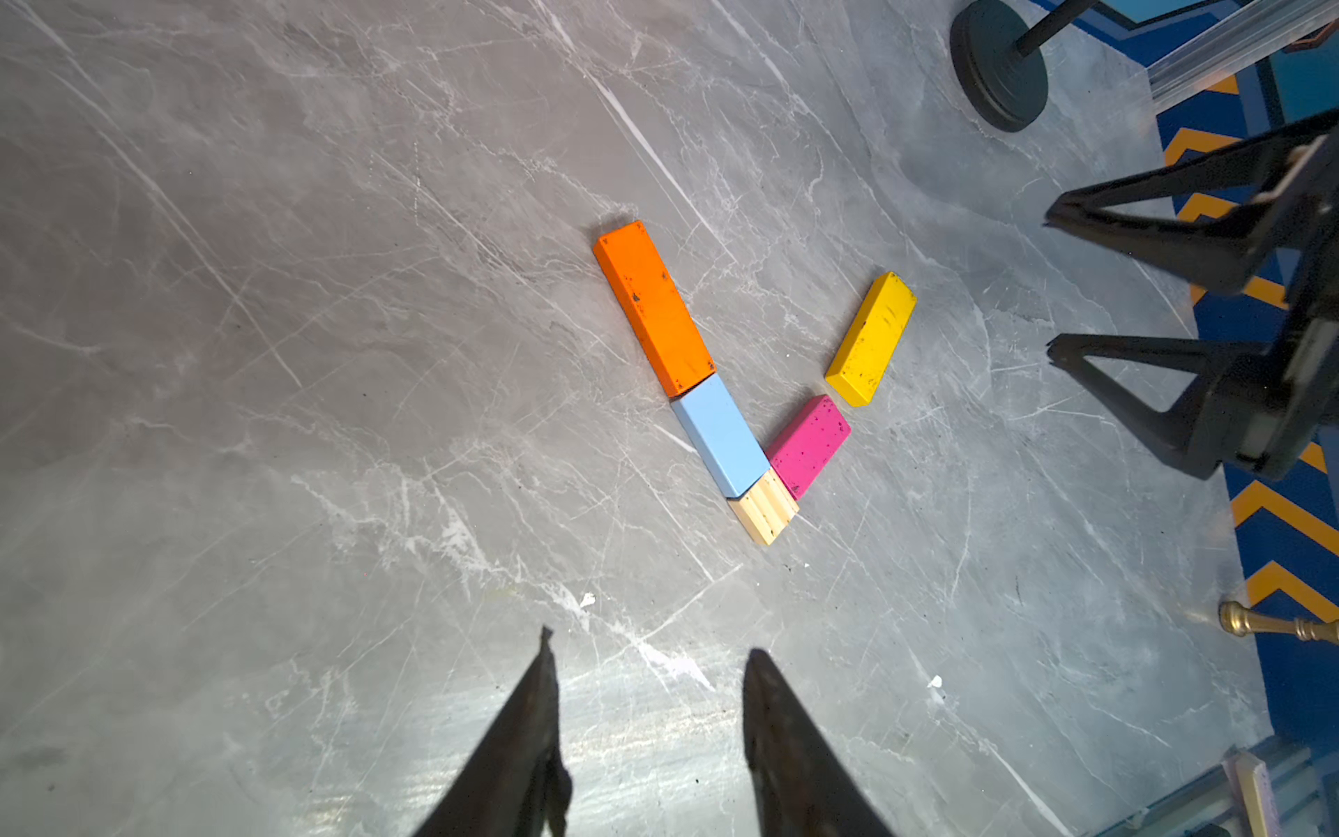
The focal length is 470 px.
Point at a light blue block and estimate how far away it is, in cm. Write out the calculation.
Position in the image: (713, 423)
Opposite edges: (694, 388), (750, 486)
Size in the image = √((750 − 694)² + (486 − 388)²) = 113 px
Physical size ≈ 6.0 cm
Distance = focal length × physical size ÷ size in the image = 470 × 6.0 ÷ 113 = 25.0 cm
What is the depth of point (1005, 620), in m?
0.344
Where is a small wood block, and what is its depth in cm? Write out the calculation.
Position in the image: (634, 268)
Opposite edges: (615, 231), (694, 385)
Size in the image = √((694 − 615)² + (385 − 231)²) = 173 px
Physical size ≈ 8.8 cm
Distance = focal length × physical size ÷ size in the image = 470 × 8.8 ÷ 173 = 23.9 cm
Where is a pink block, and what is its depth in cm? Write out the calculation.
Position in the image: (806, 446)
Opposite edges: (787, 426), (828, 461)
Size in the image = √((828 − 787)² + (461 − 426)²) = 54 px
Physical size ≈ 3.2 cm
Distance = focal length × physical size ÷ size in the image = 470 × 3.2 ÷ 54 = 27.9 cm
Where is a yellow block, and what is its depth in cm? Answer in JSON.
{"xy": [862, 358], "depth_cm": 30.5}
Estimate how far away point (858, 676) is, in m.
0.288
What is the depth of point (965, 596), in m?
0.332
